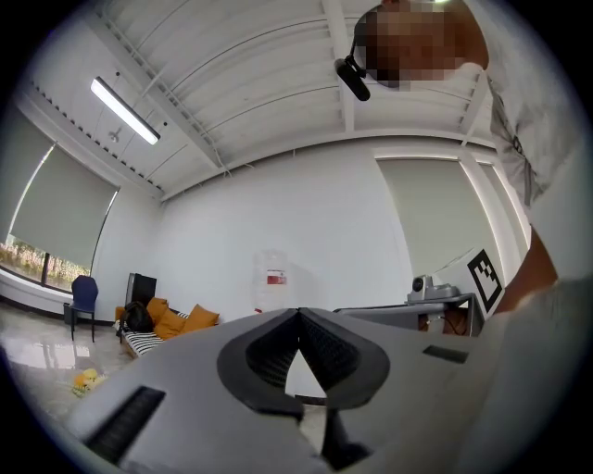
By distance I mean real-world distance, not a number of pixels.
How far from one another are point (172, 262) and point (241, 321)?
2609 mm

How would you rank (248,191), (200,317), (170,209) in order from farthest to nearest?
(170,209)
(248,191)
(200,317)

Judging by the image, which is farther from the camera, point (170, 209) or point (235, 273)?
point (170, 209)

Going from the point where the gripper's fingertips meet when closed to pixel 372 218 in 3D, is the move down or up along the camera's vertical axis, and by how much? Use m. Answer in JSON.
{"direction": "up", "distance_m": 0.225}

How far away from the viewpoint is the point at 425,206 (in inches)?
48.01

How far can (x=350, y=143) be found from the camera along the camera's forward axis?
1620 millimetres

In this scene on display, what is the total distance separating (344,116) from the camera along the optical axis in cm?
130.1

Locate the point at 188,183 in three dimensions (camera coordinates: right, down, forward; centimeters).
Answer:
(-205.7, -99.8, 214.7)

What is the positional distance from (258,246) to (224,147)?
5.481 feet

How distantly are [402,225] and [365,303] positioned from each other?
0.874 metres

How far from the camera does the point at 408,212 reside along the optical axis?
1.260 meters

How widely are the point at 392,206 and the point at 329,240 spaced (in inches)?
27.64

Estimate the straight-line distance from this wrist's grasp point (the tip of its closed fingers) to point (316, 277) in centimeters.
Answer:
108.7

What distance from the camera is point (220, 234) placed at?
5.374 ft

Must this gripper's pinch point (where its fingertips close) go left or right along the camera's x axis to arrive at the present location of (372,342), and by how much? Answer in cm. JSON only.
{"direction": "right", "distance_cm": 2.7}

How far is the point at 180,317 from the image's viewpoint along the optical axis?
1233mm

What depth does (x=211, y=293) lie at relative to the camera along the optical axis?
4.474 feet

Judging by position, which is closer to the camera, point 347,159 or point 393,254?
point 393,254

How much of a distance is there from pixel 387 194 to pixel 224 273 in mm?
1905

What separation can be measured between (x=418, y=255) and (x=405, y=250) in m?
0.253

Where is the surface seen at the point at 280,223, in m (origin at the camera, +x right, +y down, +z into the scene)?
(-0.183, -0.136, 1.438)

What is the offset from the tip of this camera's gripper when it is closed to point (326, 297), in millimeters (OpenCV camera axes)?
(223, 440, 954)

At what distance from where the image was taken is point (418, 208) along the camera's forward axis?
124.0 centimetres

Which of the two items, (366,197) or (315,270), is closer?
(315,270)

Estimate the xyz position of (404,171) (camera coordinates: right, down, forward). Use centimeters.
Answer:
(135.9, -83.1, 143.8)

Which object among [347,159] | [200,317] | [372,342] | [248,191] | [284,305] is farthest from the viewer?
[248,191]

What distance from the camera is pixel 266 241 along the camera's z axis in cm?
140.7
